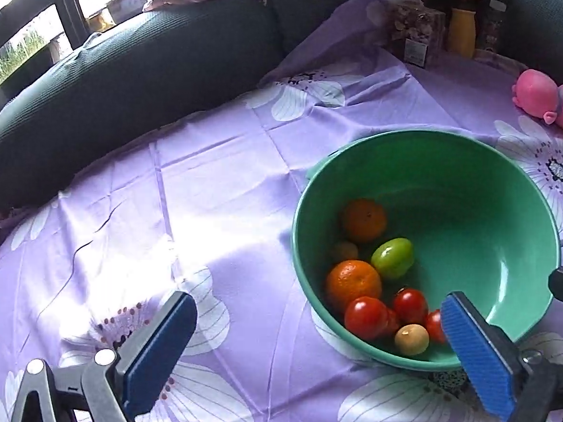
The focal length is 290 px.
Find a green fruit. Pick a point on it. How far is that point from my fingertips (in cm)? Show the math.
Where the fingertips would meet: at (321, 288), depth ~ 13.1 cm
Green fruit: at (392, 257), depth ~ 23.4 cm
Ahead = object depth - fingertip depth = 23.4 - 13.1 = 10.3 cm
Right of the fingertips ~ 5.8 cm
Down from the fingertips ~ 0.3 cm
Straight-line distance = sqrt(ahead**2 + right**2 + down**2) = sqrt(10.3**2 + 5.8**2 + 0.3**2) = 11.8 cm
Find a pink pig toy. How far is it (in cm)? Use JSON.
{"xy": [556, 102], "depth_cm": 35.9}
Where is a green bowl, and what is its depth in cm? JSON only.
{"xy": [488, 165], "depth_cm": 23.5}
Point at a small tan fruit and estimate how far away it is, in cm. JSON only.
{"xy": [411, 339], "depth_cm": 19.8}
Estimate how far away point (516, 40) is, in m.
0.48
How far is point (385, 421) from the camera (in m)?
0.15
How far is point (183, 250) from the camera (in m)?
0.27
